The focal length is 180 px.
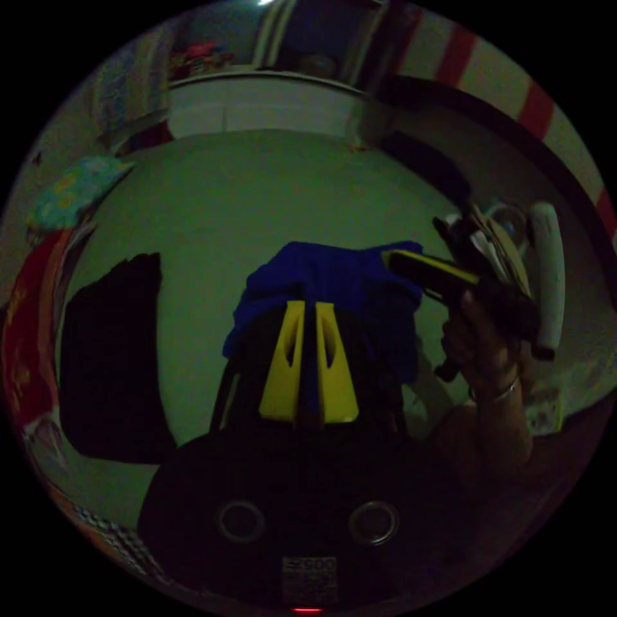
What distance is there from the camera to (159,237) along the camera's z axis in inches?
10.28

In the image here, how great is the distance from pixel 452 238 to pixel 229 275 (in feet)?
1.899

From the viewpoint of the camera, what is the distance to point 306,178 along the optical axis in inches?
17.24

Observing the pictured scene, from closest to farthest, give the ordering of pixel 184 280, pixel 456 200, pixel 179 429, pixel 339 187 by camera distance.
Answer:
pixel 179 429 → pixel 184 280 → pixel 339 187 → pixel 456 200

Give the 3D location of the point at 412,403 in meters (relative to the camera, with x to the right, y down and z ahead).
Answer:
(0.160, 0.140, 0.237)

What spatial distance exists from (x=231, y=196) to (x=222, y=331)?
1.058 ft

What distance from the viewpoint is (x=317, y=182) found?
436 millimetres

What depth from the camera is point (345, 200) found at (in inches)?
16.20

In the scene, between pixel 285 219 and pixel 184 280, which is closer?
pixel 184 280

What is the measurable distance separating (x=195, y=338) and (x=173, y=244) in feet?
0.630

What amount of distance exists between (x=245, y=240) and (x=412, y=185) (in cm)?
83.4

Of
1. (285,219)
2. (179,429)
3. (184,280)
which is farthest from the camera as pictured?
(285,219)

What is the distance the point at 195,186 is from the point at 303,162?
0.368 metres

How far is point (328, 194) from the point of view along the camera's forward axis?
16.18 inches

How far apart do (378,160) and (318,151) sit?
1.241 feet

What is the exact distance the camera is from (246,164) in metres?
0.439

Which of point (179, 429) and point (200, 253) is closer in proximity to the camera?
point (179, 429)

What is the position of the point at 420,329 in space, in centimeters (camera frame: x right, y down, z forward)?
(19.7, 2.8, 29.0)

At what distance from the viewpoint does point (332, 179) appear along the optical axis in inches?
18.35

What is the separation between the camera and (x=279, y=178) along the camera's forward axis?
0.414 metres

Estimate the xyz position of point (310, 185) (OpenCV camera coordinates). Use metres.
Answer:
(-0.001, -0.345, 0.418)

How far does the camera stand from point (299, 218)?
34.1 centimetres

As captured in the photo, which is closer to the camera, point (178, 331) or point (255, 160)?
point (178, 331)
